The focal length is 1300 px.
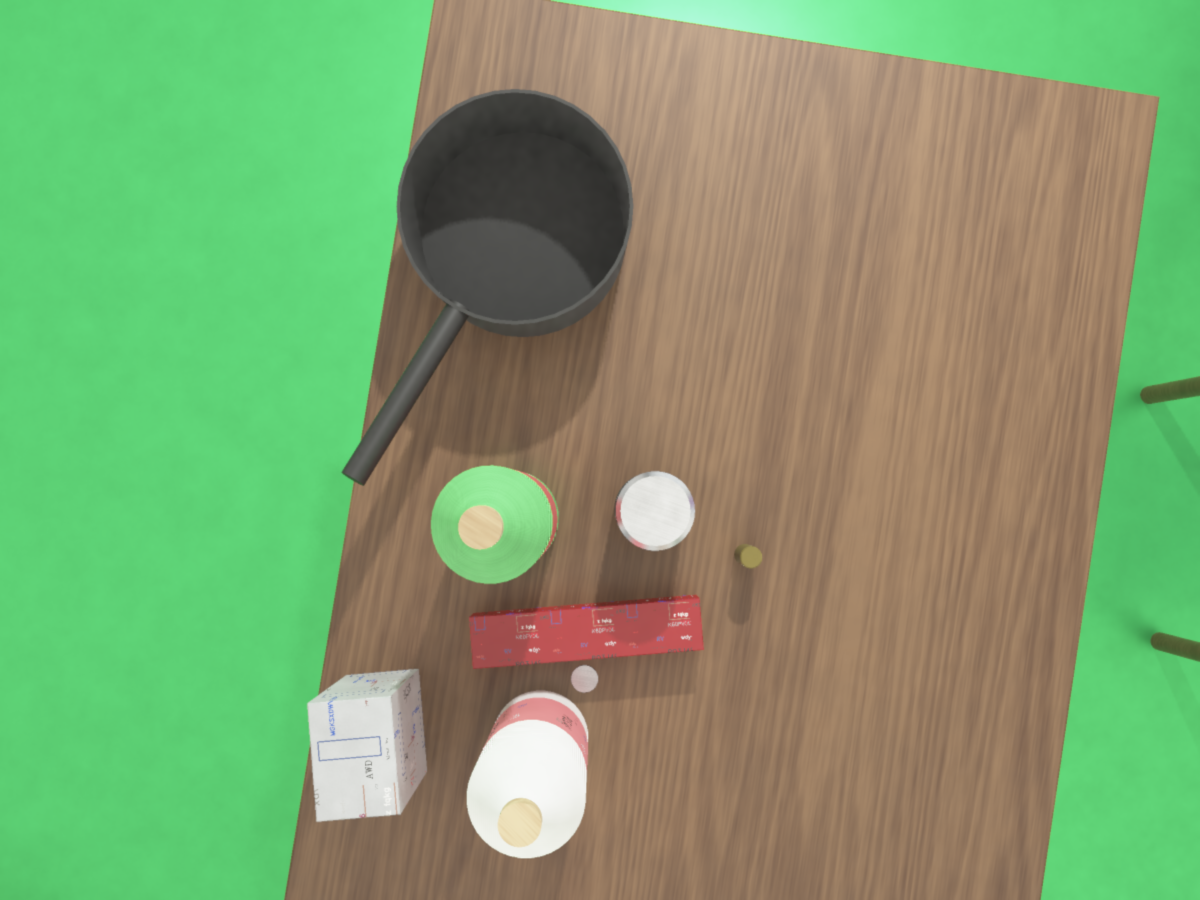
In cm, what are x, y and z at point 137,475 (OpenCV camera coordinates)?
(-71.5, 3.9, 201.1)

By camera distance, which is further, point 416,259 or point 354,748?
point 416,259

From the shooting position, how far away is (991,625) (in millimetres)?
1199

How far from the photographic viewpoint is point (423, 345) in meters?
1.088

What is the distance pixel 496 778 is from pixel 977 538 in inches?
20.61

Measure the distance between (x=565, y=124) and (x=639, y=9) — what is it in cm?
97.0

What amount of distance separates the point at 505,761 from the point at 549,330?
0.411 metres

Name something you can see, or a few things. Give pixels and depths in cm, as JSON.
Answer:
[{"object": "box", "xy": [367, 745], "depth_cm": 103.6}, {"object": "cylinder", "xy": [748, 556], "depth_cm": 114.9}]

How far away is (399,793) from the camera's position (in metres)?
1.039

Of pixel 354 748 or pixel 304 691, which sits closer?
pixel 354 748

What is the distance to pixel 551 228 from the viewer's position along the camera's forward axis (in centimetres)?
120.7

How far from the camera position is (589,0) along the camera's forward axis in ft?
6.675

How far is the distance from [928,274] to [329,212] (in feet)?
3.644

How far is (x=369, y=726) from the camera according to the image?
103.6cm

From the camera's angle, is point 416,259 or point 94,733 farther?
point 94,733

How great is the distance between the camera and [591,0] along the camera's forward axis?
2.035m

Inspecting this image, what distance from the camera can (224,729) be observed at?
6.556 ft

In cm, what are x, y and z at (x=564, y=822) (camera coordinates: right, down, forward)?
(-2.6, 26.9, 94.0)
